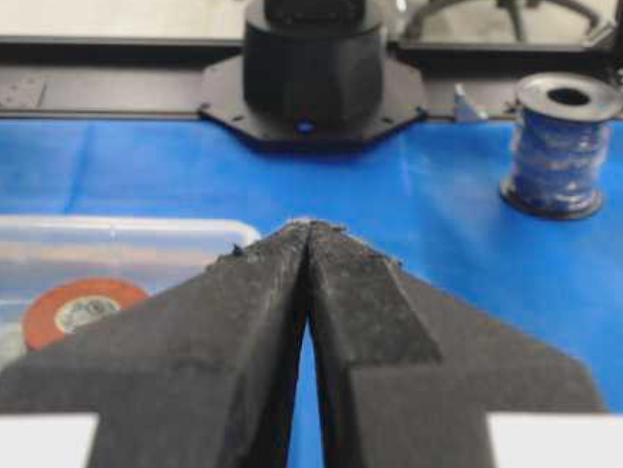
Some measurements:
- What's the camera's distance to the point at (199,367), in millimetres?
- 94 millimetres
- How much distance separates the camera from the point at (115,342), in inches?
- 3.9 inches
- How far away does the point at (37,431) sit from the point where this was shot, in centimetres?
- 8.1 centimetres
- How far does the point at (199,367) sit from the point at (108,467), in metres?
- 0.016 metres
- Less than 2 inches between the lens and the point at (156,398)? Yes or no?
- no
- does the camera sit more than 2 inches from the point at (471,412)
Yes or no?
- yes
